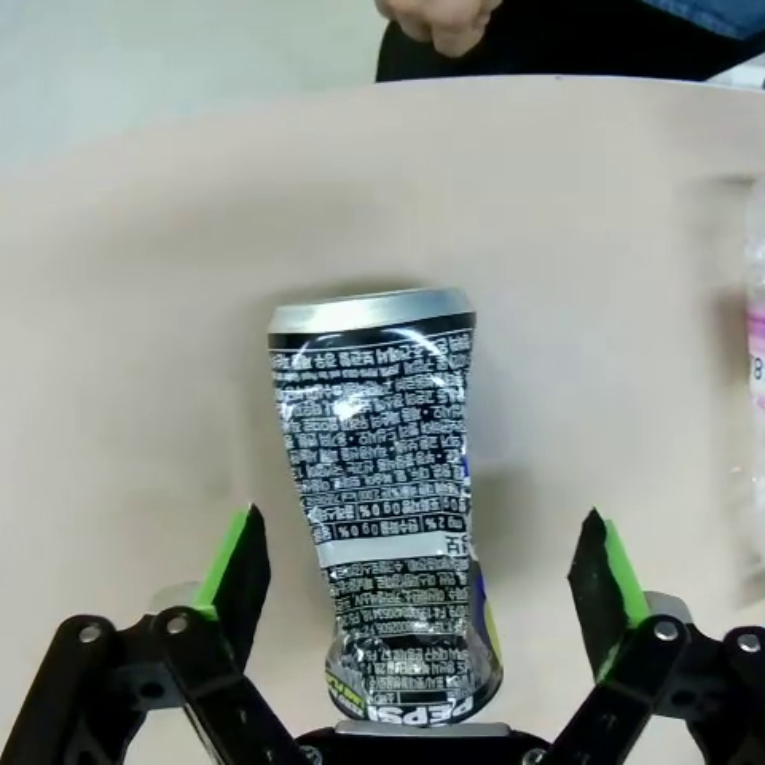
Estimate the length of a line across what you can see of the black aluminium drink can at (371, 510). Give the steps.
Actual size ≈ 3.7 cm
Edges: (304, 515), (471, 503)
Size in the image = √((471 - 304)² + (515 - 503)²) = 167 px
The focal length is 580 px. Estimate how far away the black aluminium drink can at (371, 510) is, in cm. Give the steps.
Depth = focal length × actual size / size in the image = 580 × 3.7 / 167 = 12.9 cm
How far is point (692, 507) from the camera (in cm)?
18.3
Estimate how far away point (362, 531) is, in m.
0.13
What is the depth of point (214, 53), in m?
0.83
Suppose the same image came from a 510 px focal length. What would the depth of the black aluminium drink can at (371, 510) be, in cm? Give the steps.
Depth = focal length × actual size / size in the image = 510 × 3.7 / 167 = 11.3 cm
